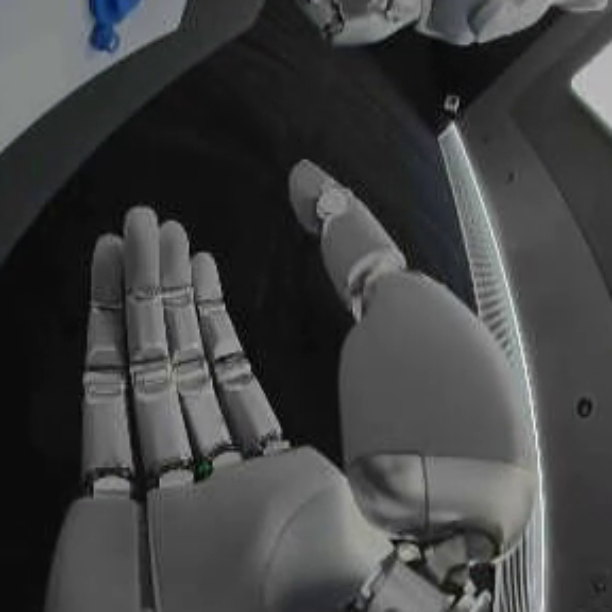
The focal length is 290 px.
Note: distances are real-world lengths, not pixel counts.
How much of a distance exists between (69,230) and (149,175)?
23.3 cm

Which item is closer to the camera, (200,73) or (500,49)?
(200,73)

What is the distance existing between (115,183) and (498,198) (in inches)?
96.35

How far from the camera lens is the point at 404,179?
161.6 centimetres

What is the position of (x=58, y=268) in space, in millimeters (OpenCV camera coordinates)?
(-475, -51, 423)

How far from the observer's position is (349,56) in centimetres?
197.1

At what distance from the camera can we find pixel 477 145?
7.777ft

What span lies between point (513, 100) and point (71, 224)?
3249 millimetres

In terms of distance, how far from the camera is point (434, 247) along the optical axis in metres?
1.521

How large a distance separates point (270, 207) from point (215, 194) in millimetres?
177

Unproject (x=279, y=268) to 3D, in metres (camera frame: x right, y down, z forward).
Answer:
(-0.072, -0.081, 0.766)

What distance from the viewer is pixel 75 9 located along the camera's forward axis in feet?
0.393

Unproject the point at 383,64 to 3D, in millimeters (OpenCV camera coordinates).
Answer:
(829, -1986, 2498)

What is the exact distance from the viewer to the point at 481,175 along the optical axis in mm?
2196

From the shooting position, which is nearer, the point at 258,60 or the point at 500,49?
the point at 258,60

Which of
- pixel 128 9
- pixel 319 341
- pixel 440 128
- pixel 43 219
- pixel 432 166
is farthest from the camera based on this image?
pixel 440 128

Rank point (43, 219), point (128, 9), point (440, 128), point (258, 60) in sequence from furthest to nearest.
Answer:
1. point (440, 128)
2. point (258, 60)
3. point (43, 219)
4. point (128, 9)

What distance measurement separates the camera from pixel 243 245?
28.37 inches

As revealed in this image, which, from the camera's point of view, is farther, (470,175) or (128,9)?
(470,175)

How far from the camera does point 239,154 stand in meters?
0.831

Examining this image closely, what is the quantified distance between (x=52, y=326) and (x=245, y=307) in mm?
413

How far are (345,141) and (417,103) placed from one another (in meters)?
2.009

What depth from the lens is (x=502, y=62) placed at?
2.241m
